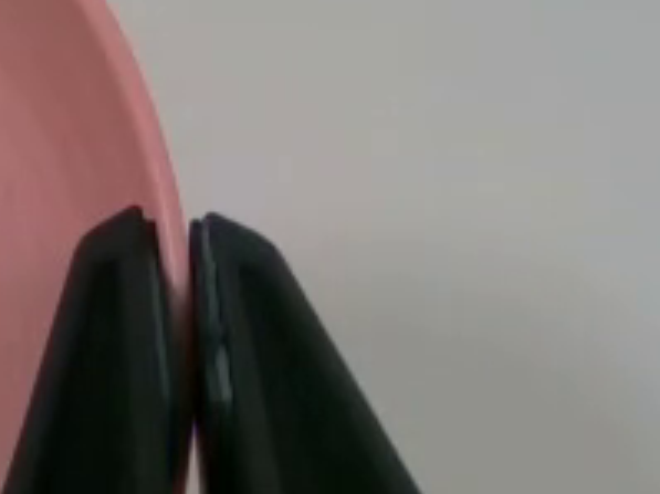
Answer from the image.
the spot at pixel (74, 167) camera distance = 13.6 cm.
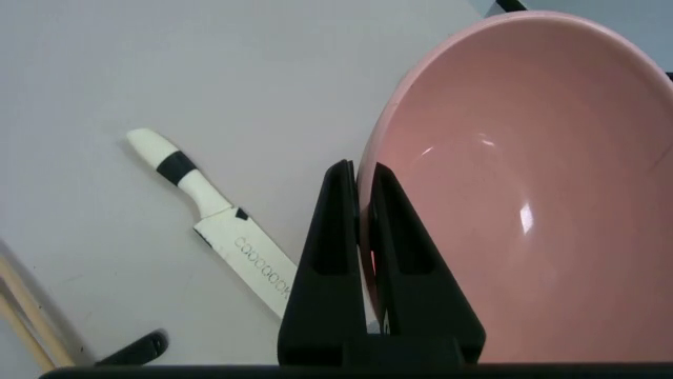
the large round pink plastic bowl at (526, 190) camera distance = 16.0 cm.
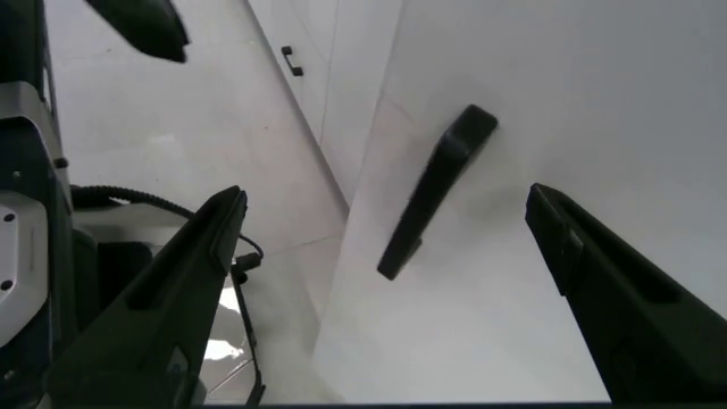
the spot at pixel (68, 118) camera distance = 101.7 cm.
